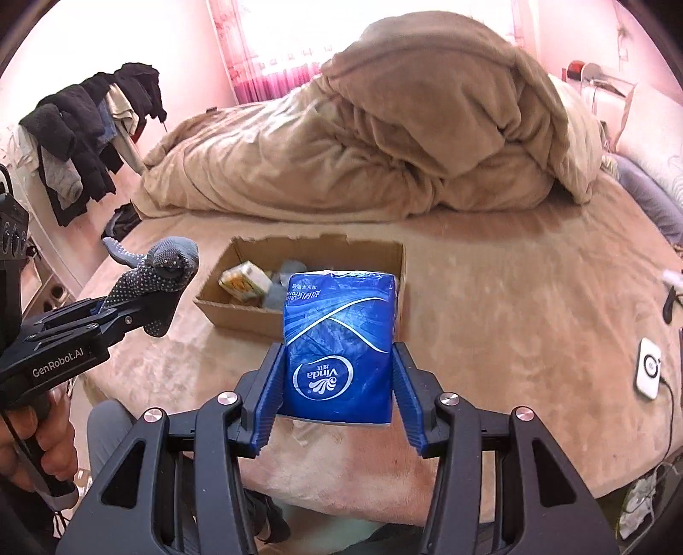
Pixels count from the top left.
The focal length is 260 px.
The open cardboard box near (239,316) and the blue Vinda tissue pack near (342,346): distance, in mm? Digits only.
Answer: 221
Camera distance of the gloves, in mm? Digits only.
Answer: 126
Which would the camera see as farther away: the yellow-green carton or the blue Vinda tissue pack?
Answer: yellow-green carton
How wide must the gripper open to fit around the blue Vinda tissue pack, in mm? Digits only.
Answer: 48
